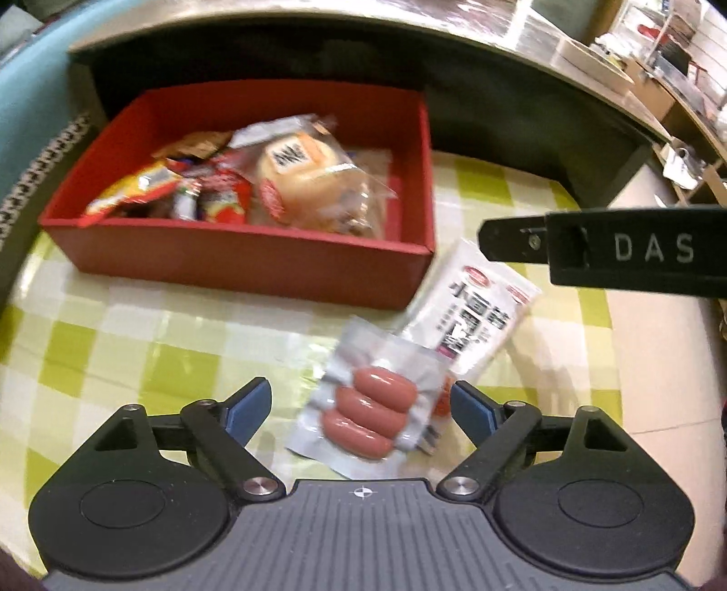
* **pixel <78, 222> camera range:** 162mm.
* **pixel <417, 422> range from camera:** 190mm.
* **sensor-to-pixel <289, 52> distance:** 226mm.
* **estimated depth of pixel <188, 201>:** 219mm.
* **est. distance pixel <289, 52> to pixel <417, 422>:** 303mm.
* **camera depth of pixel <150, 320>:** 212mm.
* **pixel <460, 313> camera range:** 213mm.
